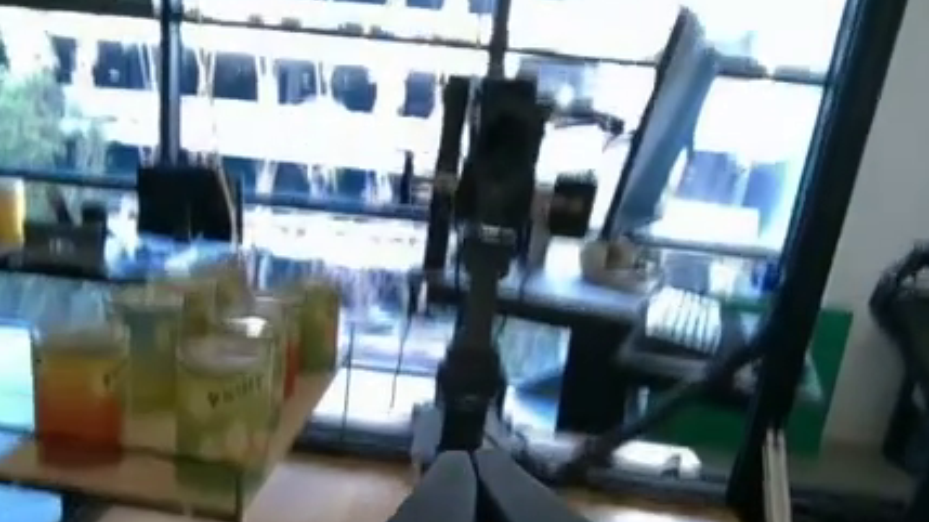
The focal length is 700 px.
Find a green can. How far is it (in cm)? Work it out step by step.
Pixel: (146, 308)
Edges: (147, 289), (147, 412)
Size in pixels = 412 - 289 = 123 px
True size ≈ 11.2 cm
Distance from the camera = focal length * true size / size in pixels = 700 * 11.2 / 123 = 63.7 cm
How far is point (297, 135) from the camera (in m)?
3.050
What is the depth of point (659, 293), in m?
1.721
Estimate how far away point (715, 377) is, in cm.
83.7
